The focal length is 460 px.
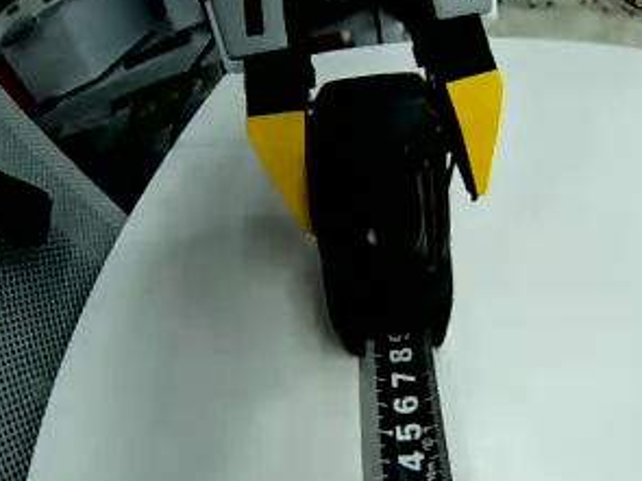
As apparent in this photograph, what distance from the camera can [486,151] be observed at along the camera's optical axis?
0.160m

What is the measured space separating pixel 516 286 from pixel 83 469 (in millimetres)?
192

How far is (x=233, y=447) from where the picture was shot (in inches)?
5.78

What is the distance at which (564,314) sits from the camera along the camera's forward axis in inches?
6.26

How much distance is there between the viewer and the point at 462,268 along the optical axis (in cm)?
18.7

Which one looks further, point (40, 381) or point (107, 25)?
point (107, 25)

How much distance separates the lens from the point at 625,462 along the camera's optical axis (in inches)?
4.31

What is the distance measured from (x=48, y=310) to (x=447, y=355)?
0.224 m

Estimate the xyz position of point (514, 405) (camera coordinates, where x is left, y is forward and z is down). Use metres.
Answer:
(-0.063, 0.136, 0.054)

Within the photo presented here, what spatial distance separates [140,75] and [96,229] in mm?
817

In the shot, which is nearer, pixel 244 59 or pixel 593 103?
pixel 244 59

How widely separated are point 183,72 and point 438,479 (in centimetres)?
100.8

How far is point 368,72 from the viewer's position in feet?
1.389

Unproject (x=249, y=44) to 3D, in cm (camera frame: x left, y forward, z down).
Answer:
(3.0, 16.6, -7.5)

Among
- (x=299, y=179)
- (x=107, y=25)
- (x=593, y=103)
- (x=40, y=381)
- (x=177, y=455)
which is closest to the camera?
(x=177, y=455)

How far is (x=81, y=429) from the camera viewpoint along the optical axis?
16.6 centimetres

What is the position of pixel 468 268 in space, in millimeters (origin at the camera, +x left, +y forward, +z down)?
(-62, 187, 11)

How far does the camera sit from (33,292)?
0.233 metres

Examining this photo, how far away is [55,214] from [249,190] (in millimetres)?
130

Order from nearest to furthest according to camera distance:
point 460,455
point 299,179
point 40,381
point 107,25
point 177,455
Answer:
point 460,455 < point 177,455 < point 299,179 < point 40,381 < point 107,25

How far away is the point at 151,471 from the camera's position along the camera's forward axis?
145 mm

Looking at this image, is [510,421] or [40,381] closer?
[510,421]

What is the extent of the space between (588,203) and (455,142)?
9.9 centimetres
